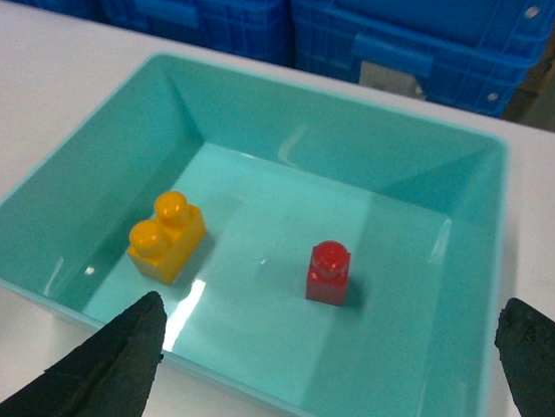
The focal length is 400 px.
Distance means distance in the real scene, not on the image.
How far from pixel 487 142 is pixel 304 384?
22.9 cm

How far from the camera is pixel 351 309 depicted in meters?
0.32

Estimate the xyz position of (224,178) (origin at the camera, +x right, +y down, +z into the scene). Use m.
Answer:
(-0.053, -0.030, 0.406)

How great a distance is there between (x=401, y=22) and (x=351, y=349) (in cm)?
39.2

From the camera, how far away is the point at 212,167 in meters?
0.41

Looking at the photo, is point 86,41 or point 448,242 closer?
point 448,242

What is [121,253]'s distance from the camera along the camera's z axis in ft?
1.17

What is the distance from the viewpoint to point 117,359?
75 mm

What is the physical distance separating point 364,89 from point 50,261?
386 millimetres

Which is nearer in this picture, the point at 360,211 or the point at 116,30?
the point at 360,211

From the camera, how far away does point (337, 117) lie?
0.34 metres

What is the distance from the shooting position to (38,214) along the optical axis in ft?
0.96

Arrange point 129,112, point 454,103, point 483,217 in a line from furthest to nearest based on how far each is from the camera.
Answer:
point 454,103, point 129,112, point 483,217

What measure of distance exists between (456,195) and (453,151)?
0.05 m

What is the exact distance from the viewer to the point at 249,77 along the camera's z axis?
34.9 cm

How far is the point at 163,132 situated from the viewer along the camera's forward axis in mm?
400

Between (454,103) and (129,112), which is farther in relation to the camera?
(454,103)

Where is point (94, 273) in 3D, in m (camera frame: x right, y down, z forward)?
(-0.153, 0.055, 0.342)

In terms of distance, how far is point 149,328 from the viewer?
0.09 m

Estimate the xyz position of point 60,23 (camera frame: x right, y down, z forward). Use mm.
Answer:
(-307, -262, 588)

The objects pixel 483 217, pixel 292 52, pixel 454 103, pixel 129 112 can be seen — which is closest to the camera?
pixel 483 217

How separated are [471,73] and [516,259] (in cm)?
25.0

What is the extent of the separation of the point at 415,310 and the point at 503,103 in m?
0.33
